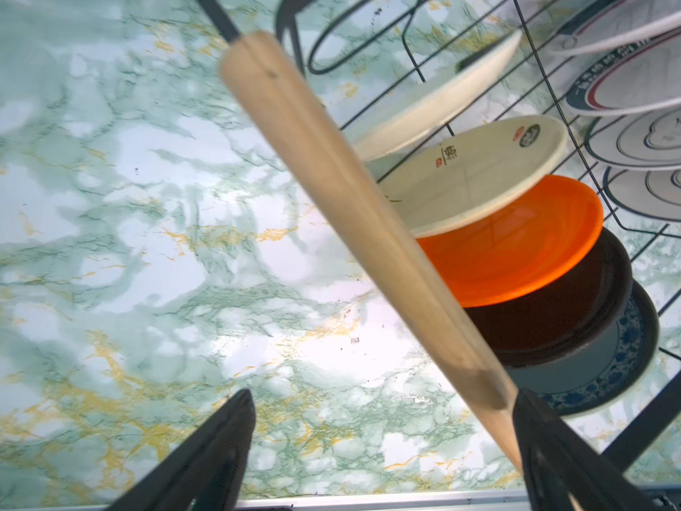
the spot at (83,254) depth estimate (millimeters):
260
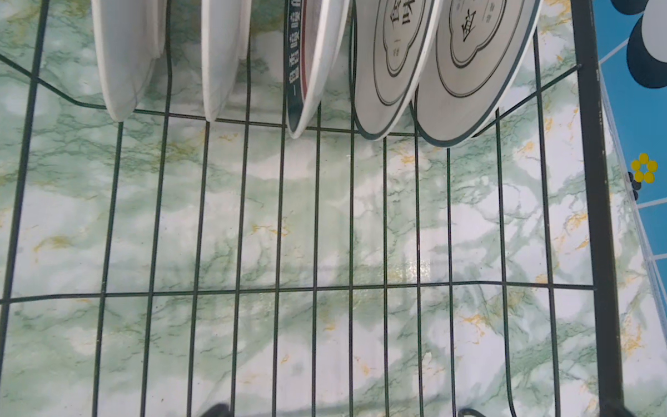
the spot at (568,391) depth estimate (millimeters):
302
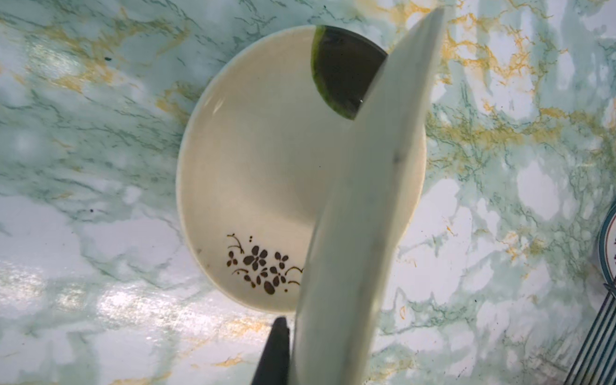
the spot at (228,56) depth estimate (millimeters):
152
